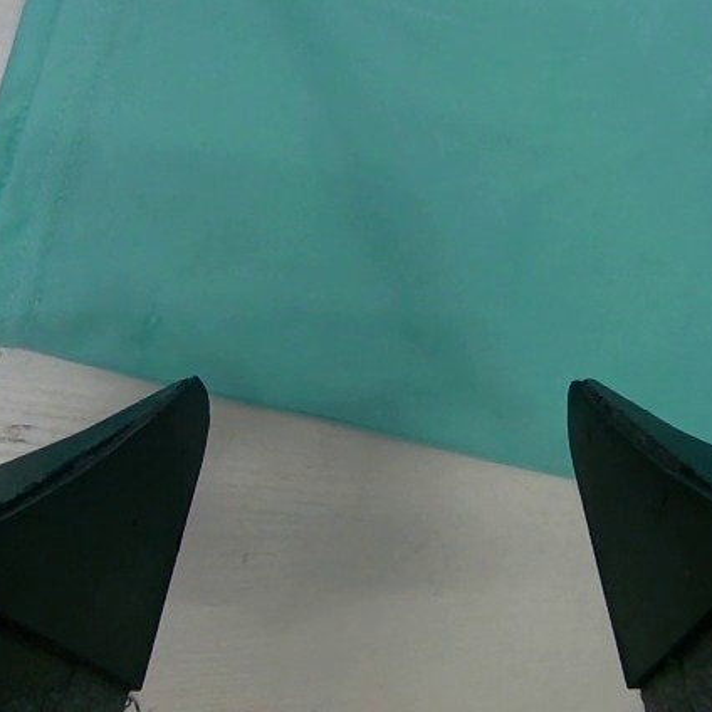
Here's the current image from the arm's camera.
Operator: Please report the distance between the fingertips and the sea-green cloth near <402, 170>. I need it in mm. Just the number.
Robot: 109
